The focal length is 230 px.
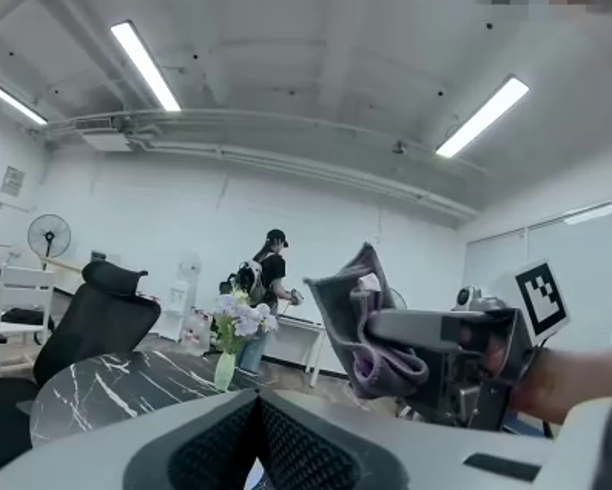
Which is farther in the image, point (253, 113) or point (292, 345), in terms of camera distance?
point (292, 345)

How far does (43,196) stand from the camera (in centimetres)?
294.1

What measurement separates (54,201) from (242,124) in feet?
13.387

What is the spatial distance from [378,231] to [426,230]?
80.2 cm

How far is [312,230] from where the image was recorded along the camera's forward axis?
134.84 inches

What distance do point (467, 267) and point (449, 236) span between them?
568 mm

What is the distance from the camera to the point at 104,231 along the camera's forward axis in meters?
2.984

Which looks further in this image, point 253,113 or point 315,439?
point 253,113

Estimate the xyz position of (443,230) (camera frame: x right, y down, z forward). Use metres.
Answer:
(2.193, -0.264, 3.630)

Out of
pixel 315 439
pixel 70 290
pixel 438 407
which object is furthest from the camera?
pixel 70 290

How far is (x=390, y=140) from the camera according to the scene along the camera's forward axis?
2710 millimetres

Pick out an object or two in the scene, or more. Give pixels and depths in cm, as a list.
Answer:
- cloth [363, 315]: 18.6 cm

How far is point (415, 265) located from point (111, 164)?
17.939ft

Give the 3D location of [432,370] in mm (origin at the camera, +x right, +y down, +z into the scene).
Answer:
(124, 113, 196)

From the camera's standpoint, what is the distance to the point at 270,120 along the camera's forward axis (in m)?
3.231

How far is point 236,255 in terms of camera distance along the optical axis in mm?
3195

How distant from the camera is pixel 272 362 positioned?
2.938 metres

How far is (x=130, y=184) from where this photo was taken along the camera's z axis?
3240mm
